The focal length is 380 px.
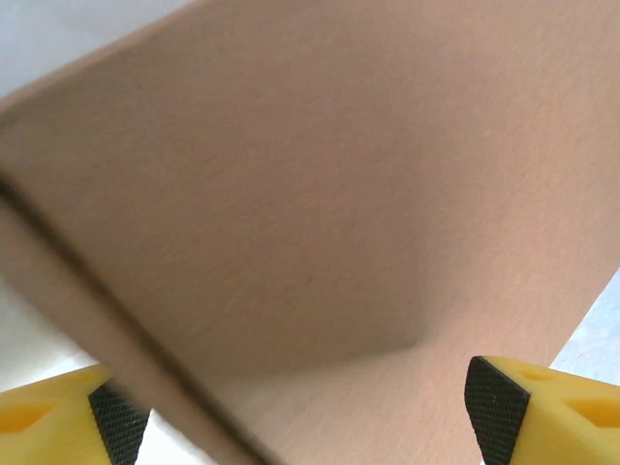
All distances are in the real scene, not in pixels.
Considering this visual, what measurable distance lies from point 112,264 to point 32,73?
0.056 meters

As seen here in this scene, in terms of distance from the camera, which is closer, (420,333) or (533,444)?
(533,444)

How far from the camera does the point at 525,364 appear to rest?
0.082 metres

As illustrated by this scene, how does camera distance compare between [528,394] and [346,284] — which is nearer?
[528,394]

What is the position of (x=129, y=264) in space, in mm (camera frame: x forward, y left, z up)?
(68, 32, -6)

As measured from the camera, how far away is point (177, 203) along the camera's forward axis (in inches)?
2.75

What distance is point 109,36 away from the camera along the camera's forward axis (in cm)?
9.4

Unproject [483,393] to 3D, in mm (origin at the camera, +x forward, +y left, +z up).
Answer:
(84, -40, -36)

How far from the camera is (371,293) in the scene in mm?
94

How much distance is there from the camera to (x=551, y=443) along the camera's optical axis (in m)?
0.063

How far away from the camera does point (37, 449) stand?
56 millimetres

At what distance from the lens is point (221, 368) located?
8.0cm

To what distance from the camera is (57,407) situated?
6.6 centimetres

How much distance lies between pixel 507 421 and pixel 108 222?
8.5 centimetres

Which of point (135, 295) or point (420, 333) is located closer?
point (135, 295)

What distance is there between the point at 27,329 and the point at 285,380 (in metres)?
0.068

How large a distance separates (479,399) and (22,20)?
0.135 m
